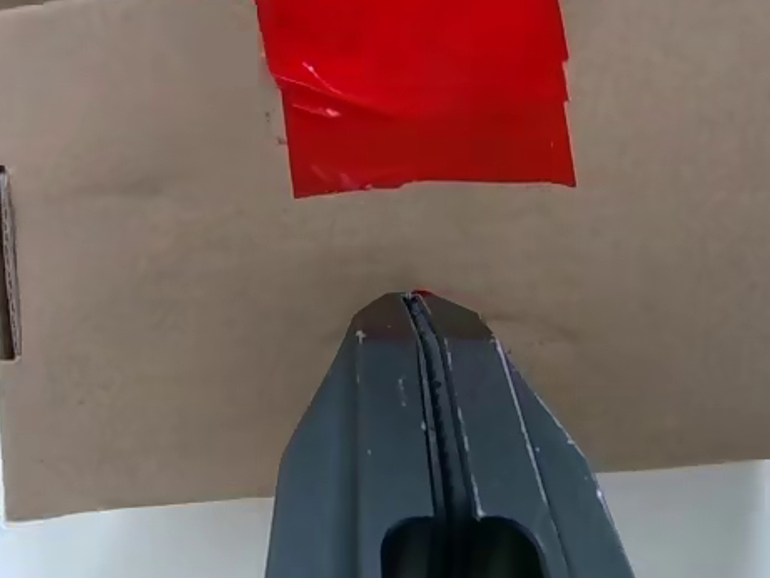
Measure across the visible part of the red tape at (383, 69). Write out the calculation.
Physical span: about 4.7 cm
Opposite edges: (277, 87), (565, 39)
Span in pixels = sqrt((565 - 277)^2 + (87 - 39)^2) = 292 px
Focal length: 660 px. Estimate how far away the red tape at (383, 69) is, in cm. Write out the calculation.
Depth = focal length * physical span / span in pixels = 660 * 4.7 / 292 = 10.6 cm
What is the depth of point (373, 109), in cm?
10.6
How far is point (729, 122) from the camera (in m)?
0.102
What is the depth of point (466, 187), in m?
0.104
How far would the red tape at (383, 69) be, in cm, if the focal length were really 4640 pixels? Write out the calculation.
Depth = focal length * physical span / span in pixels = 4640 * 4.7 / 292 = 74.7 cm
